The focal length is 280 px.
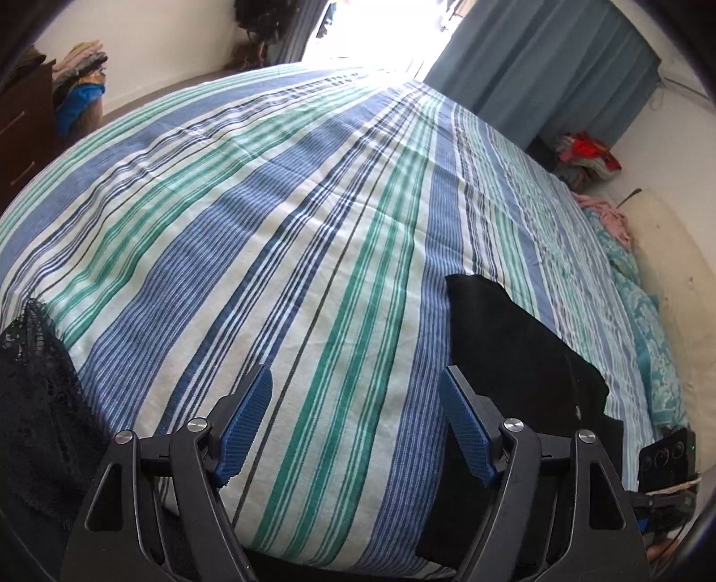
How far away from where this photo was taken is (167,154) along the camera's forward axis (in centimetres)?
22.8

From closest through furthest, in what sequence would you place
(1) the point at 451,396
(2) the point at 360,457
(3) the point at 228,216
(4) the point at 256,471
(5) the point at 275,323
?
(1) the point at 451,396
(4) the point at 256,471
(2) the point at 360,457
(5) the point at 275,323
(3) the point at 228,216

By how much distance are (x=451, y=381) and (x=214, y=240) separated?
0.640 ft

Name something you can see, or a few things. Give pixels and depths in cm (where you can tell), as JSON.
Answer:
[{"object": "blue curtain", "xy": [559, 67]}, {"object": "black lace garment", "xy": [31, 394]}, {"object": "pants", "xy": [514, 358]}, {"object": "striped bedspread", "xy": [313, 223], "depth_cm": 24.9}]

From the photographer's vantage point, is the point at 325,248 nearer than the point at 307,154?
Yes

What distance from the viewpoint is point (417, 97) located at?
875mm

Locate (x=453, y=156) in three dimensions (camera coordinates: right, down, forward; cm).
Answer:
(23.1, -33.2, 56.2)

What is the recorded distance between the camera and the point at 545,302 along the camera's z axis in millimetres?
376

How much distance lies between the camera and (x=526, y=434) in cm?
6.3

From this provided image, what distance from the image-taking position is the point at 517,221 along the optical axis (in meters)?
0.527

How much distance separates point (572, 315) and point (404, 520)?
492 mm

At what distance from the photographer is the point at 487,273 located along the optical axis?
32.6cm

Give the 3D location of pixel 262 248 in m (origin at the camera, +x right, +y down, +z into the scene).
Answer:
(-0.075, -0.039, 0.212)

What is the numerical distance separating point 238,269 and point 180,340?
0.070 meters

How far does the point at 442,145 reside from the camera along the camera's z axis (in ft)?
1.913

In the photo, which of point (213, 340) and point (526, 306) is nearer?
point (213, 340)

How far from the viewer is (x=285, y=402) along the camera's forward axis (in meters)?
0.153

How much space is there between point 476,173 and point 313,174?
45.4 cm
